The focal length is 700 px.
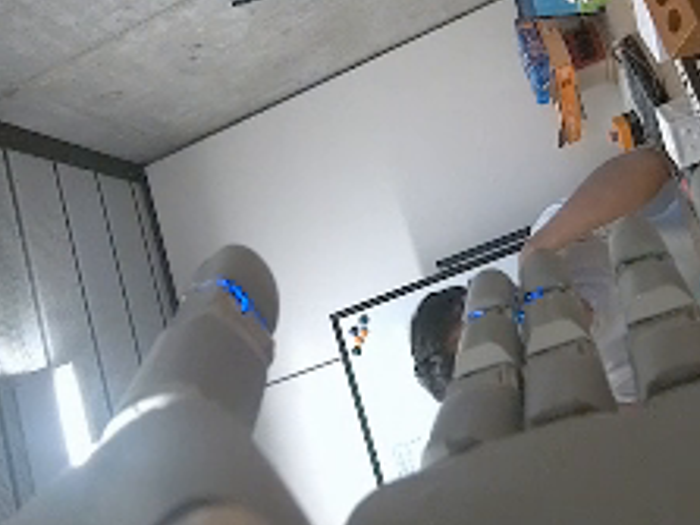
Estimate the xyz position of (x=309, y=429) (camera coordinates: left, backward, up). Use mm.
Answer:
(133, -2374, -513)

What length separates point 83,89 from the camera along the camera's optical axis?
2.00 metres

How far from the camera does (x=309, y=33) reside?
2096mm

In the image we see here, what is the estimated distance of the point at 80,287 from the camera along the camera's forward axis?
2116 millimetres

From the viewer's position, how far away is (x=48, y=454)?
5.722 feet

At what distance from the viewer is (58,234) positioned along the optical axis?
6.904ft

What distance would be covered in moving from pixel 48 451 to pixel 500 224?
1.45m

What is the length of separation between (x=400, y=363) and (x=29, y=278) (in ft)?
3.45

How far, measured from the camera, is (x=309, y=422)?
2375mm

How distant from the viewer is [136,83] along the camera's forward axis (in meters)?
2.05

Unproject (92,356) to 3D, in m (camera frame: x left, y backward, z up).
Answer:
(0.744, -2.065, -0.249)

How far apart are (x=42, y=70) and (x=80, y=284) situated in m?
0.59

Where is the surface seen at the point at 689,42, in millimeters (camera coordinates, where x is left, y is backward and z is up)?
(-297, -590, 177)

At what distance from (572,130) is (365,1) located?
0.72 meters

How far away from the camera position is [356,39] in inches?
87.00

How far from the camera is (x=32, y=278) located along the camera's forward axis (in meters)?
1.95

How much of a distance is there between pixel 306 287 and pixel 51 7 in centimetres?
115.5
